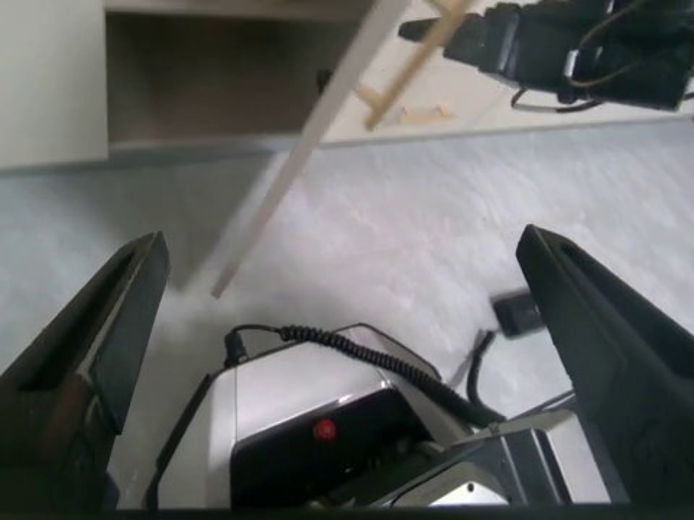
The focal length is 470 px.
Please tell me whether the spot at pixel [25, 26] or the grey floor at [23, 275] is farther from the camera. The grey floor at [23, 275].
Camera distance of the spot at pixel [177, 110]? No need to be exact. 80 cm.
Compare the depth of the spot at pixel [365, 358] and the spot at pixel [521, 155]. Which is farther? The spot at pixel [521, 155].
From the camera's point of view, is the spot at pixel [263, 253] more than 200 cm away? No.
